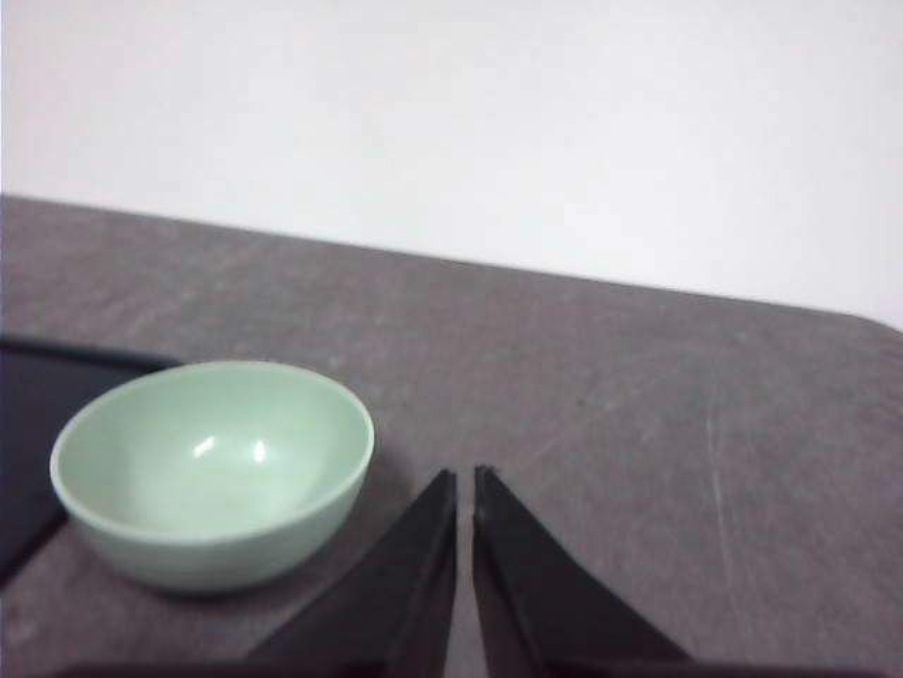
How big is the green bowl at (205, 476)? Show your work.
Physical span ≈ 12.4 cm
Edge pixels: (51, 476), (363, 476)
Apparent span = 363 − 51 = 312 px
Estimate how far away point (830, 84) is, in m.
0.63
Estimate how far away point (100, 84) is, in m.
0.69
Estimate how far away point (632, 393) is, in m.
0.50
